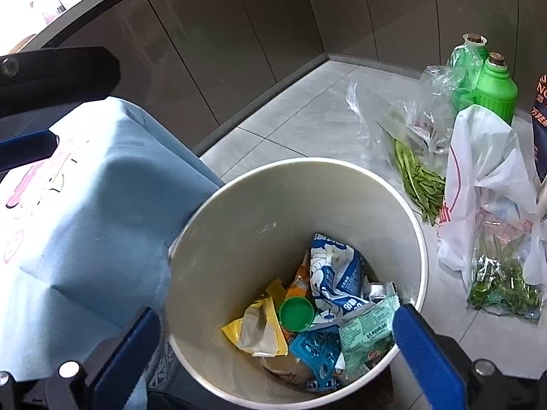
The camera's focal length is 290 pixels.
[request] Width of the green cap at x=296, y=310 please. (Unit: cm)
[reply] Approximately 3.9 cm
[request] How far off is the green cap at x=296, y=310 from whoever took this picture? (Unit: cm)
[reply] Approximately 29.5 cm
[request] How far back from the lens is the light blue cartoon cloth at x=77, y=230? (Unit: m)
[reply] Approximately 0.144 m
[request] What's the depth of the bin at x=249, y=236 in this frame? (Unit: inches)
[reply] Approximately 11.7 in
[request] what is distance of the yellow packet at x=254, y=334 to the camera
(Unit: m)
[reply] Approximately 0.283 m
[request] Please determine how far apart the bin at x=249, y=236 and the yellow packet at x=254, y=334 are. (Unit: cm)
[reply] Approximately 10.2 cm
